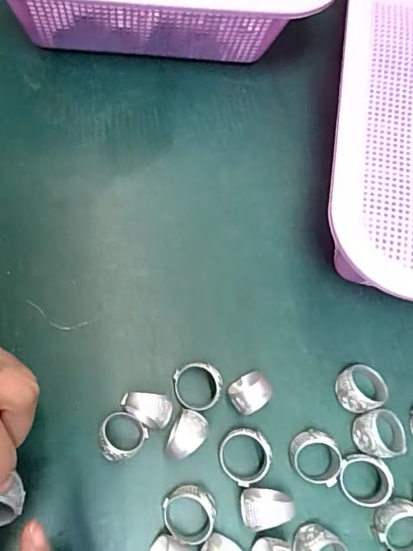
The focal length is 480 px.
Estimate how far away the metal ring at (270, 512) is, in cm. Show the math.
Edge pixels: (240, 509), (295, 509)
True span ≈ 2.8 cm
Span in pixels = 295 − 240 = 55 px
Distance = focal length × true span / span in pixels = 480 × 2.8 / 55 = 24.4 cm
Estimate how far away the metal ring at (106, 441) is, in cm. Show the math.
Edge pixels: (122, 411), (122, 460)
True span ≈ 2.7 cm
Span in pixels = 460 − 411 = 49 px
Distance = focal length × true span / span in pixels = 480 × 2.7 / 49 = 26.4 cm
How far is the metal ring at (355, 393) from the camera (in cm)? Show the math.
Edge pixels: (334, 389), (388, 389)
True span ≈ 3.0 cm
Span in pixels = 388 − 334 = 54 px
Distance = focal length × true span / span in pixels = 480 × 3.0 / 54 = 26.7 cm
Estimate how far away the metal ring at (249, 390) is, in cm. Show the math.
Edge pixels: (232, 404), (268, 382)
True span ≈ 2.3 cm
Span in pixels = √((268 − 232)² + (404 − 382)²) = 42 px
Distance = focal length × true span / span in pixels = 480 × 2.3 / 42 = 26.3 cm
